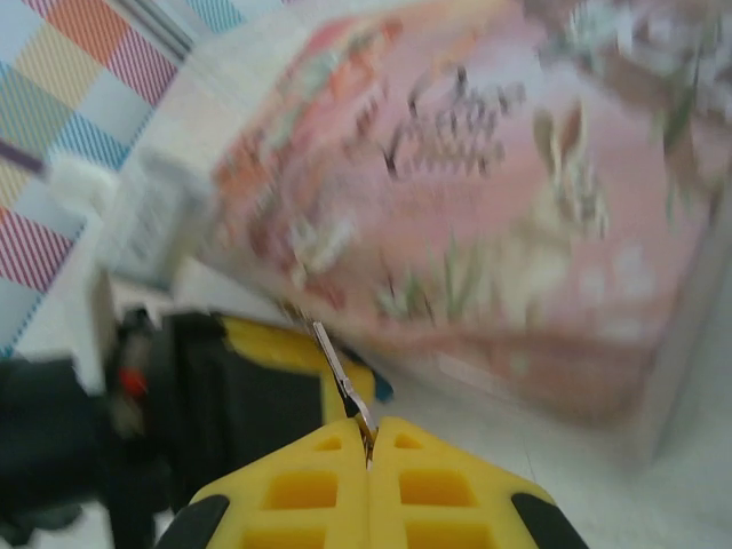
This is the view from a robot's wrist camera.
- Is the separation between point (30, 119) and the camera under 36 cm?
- Nope.
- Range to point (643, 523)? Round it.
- 16 cm.
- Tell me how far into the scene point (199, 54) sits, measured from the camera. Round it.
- 70 cm.
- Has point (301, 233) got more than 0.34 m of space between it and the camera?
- Nope.
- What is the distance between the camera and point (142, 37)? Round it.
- 74 cm.
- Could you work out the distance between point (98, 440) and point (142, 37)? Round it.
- 80 cm.
